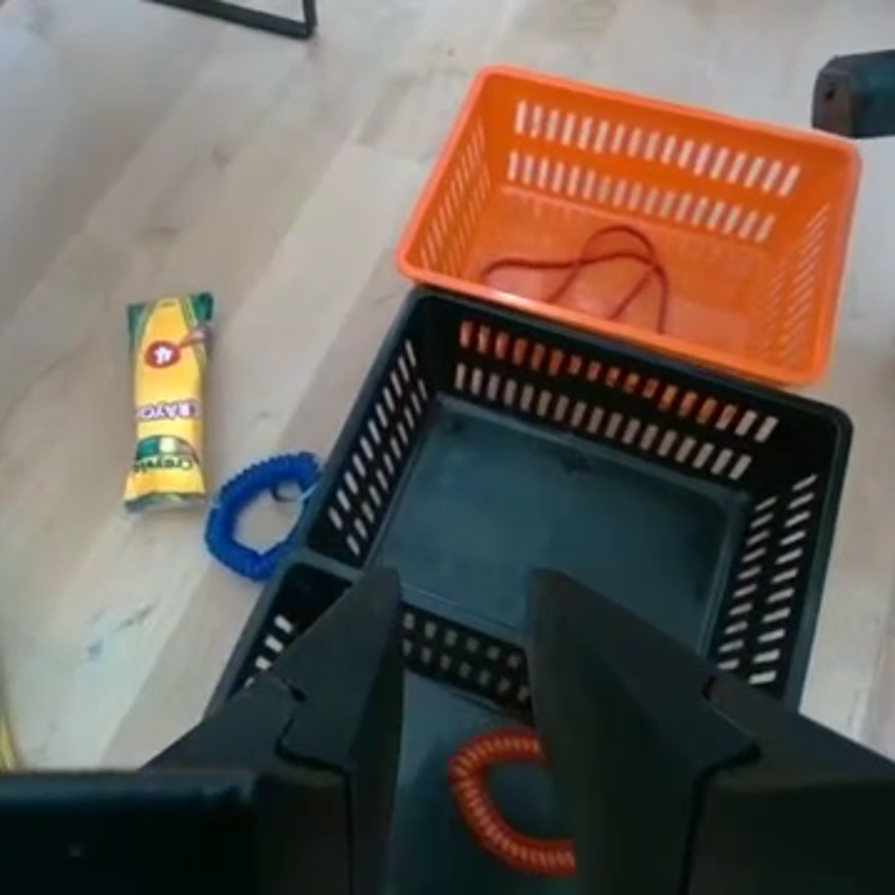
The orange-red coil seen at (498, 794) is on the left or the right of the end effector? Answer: Right
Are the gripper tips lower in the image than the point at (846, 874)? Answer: No
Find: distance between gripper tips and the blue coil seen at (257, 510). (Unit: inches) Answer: 8.5 in
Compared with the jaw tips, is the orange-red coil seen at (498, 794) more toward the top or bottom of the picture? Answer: Bottom
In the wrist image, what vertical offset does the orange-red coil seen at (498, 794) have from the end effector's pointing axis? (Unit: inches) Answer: 5.6 in down
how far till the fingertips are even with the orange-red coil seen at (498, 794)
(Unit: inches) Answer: 4.5 in
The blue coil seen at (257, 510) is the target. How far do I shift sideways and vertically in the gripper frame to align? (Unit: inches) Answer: 2.4 in left / 2.9 in down
